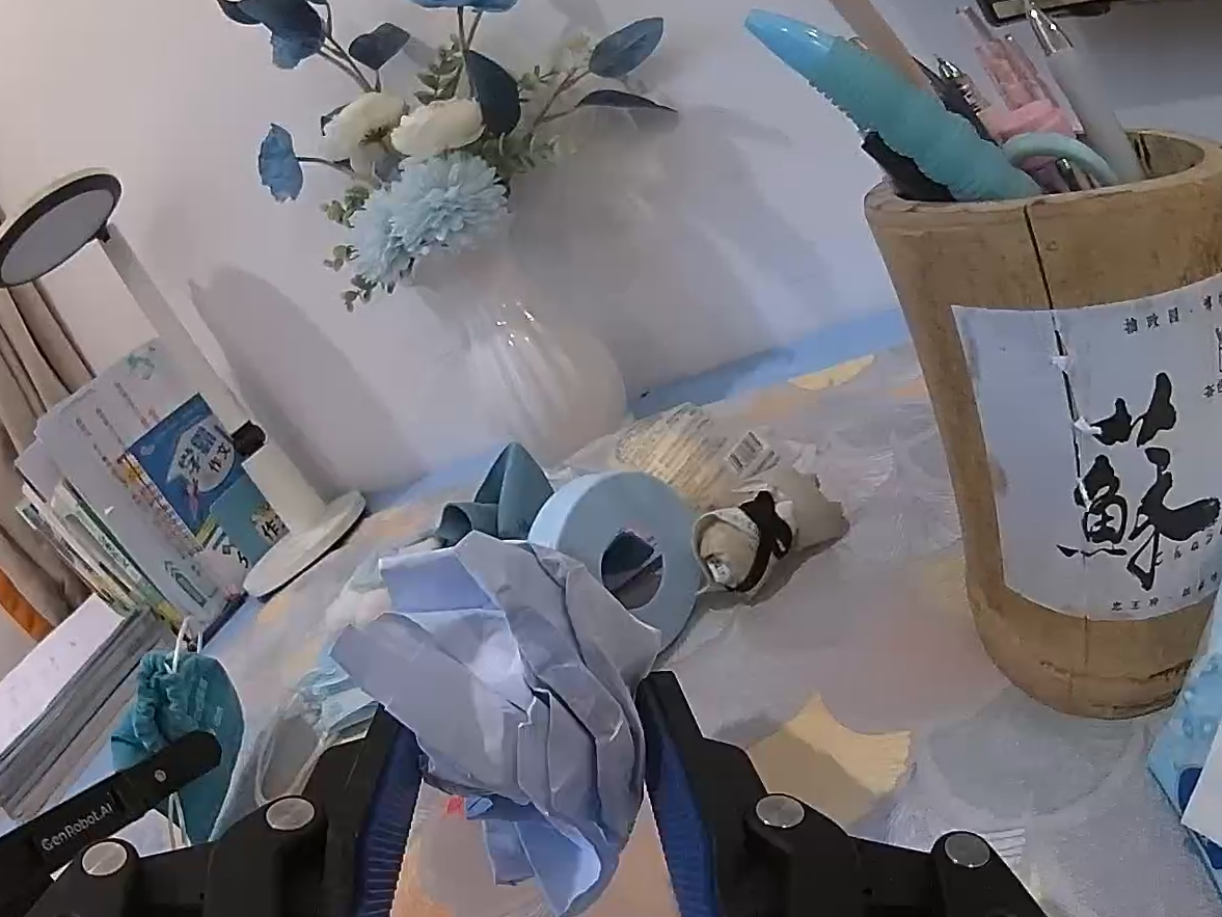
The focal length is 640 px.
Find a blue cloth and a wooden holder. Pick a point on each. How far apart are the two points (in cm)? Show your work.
Blue cloth: pixel (509, 659), depth ≈ 9.6 cm
Wooden holder: pixel (1039, 641), depth ≈ 10.9 cm
Offset in the image plane ≈ 12.2 cm
Depth offset = 10.9 - 9.6 = 1.3 cm
Total distance = sqrt(offset in the image plane^2 + depth offset^2) = sqrt(12.2^2 + 1.3^2) = 12.3 cm
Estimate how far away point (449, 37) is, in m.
0.35
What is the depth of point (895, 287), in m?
0.11
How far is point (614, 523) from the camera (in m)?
0.21
